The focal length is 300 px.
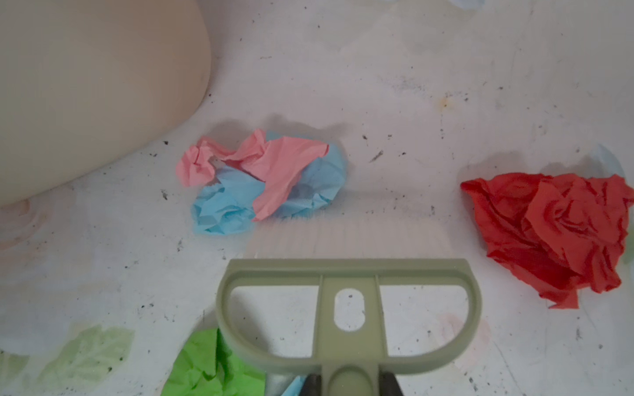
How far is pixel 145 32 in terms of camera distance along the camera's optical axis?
135 millimetres

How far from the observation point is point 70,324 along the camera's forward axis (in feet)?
0.600

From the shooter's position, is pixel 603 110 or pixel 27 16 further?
pixel 603 110

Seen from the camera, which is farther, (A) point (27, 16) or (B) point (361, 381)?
(A) point (27, 16)

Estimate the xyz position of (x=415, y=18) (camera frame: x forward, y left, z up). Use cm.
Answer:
(20.9, -7.0, 11.6)

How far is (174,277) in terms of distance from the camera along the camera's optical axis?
0.608ft

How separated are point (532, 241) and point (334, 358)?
15.9 centimetres

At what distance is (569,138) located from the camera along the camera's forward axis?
0.192 m

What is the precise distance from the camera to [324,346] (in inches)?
3.31

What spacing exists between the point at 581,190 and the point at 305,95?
186 mm

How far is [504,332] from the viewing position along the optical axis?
0.173 m

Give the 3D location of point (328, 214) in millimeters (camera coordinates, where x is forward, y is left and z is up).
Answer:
(189, -9, -11)

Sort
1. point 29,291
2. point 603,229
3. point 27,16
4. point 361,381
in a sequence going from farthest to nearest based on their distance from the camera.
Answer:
point 29,291, point 603,229, point 27,16, point 361,381

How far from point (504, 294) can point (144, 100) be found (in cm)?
23.0

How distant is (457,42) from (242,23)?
0.147 metres

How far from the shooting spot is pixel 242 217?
17.9 cm

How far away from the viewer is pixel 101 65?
12.7cm

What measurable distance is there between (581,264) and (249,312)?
205 mm

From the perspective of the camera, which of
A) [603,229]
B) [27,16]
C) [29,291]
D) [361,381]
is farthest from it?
[29,291]

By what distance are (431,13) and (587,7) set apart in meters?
0.119

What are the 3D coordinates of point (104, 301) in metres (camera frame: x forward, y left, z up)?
(0.184, 0.122, -0.058)

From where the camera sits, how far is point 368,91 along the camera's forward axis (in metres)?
0.201

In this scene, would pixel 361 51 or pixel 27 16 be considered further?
pixel 361 51
